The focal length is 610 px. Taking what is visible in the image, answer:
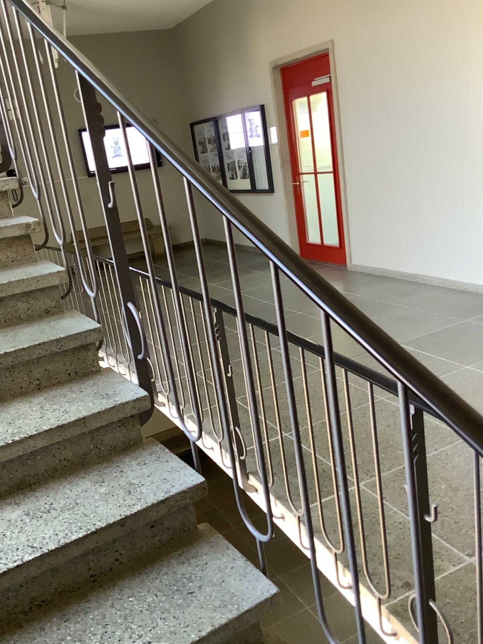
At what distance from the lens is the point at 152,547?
158cm

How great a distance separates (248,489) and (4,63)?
217cm

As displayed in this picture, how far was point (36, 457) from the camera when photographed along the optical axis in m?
1.67

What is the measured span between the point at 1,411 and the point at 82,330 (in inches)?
13.9

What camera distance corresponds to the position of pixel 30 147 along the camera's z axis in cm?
236

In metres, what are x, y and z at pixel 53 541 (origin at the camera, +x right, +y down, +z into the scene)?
(-0.44, 0.51, 1.42)

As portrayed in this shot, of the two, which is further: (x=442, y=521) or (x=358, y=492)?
(x=358, y=492)

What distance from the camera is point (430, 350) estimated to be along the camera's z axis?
431 centimetres

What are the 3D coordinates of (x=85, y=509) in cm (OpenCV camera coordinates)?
(-39, 47, 153)

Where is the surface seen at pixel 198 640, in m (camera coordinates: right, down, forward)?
(-0.09, 0.68, 1.30)

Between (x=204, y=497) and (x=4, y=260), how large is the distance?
133 centimetres

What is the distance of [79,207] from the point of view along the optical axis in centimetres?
197

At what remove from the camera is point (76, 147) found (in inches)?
73.3

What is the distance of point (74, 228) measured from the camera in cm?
207

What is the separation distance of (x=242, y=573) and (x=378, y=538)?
2.33 ft

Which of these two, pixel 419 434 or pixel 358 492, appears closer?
pixel 419 434

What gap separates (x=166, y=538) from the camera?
1599mm

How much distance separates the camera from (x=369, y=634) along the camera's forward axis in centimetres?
228

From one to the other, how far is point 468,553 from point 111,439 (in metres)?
1.01

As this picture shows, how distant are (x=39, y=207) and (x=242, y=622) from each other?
176 centimetres
